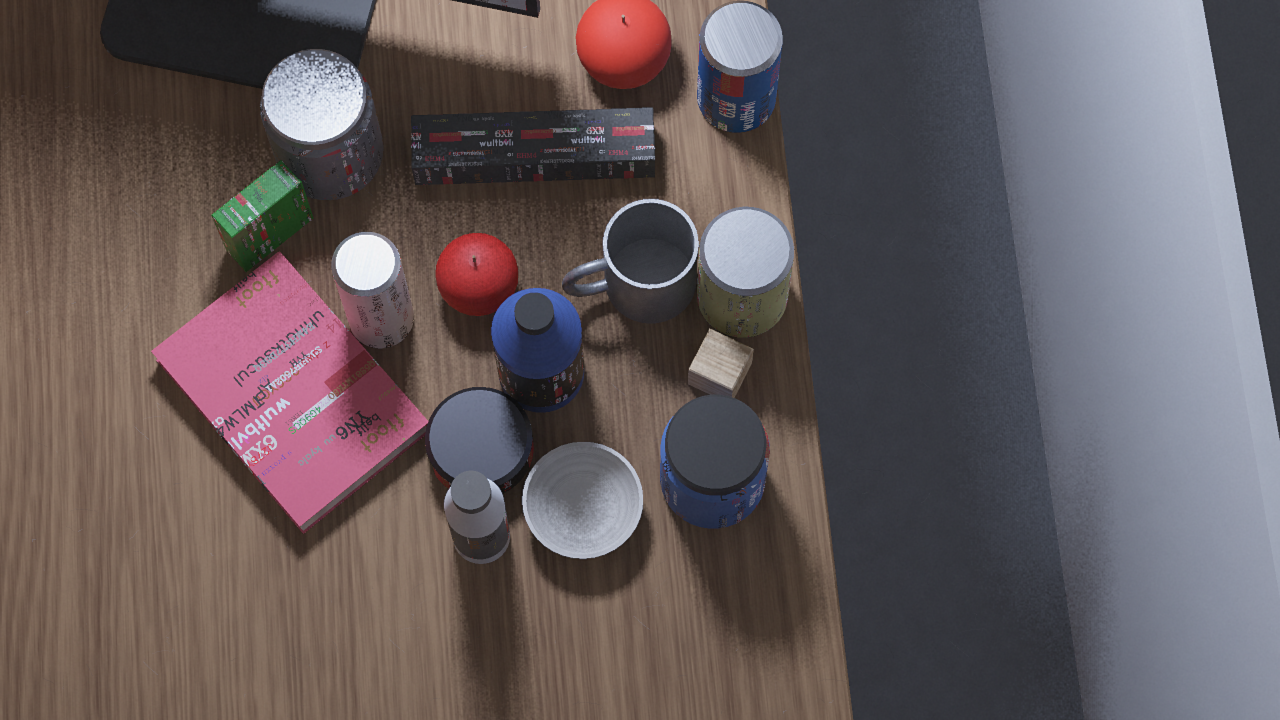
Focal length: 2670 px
The can near (744,271) has a depth from the camera of 207 centimetres.
The bottle near (538,349) sits 203 centimetres from the camera.
The distance separating the mug near (644,262) and the can near (744,271) is roughly 14 centimetres.
The 3D distance between the block near (720,365) and the bottle near (538,349) comes to 16 centimetres.
Seen from the camera, the mug near (644,262) lies at a depth of 218 centimetres.
distance from the spot at (323,433) to the spot at (709,360) is roughly 31 centimetres
The z-distance from the camera to the block near (720,365) is 212 centimetres.
The distance from the camera to the spot at (385,445) is 211 centimetres.
